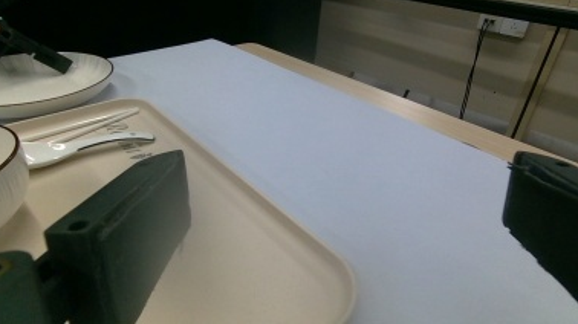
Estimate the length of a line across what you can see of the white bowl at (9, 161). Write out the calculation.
True span ≈ 6.4 cm
Edge pixels: (10, 130), (10, 219)
Span in pixels = 219 - 130 = 89 px
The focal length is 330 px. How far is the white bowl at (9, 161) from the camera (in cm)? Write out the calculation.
Distance = focal length * true span / span in pixels = 330 * 6.4 / 89 = 23.7 cm
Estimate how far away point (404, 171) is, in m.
0.34
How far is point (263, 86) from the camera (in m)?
0.51
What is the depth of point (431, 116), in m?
0.49
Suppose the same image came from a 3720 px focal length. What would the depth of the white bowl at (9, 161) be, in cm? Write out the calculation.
Distance = focal length * true span / span in pixels = 3720 * 6.4 / 89 = 267.5 cm
